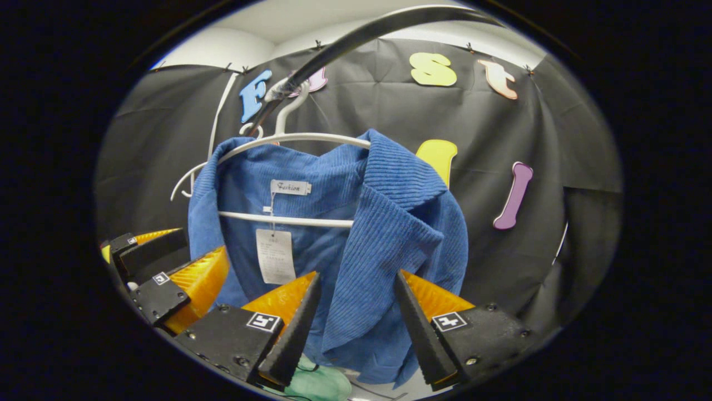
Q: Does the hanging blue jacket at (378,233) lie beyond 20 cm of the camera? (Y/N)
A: N.
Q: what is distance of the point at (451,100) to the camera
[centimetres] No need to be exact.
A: 51 cm.
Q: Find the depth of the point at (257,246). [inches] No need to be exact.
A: 8 in.
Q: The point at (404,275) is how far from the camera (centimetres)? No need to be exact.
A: 13 cm.
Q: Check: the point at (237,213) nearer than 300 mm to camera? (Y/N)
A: Y.
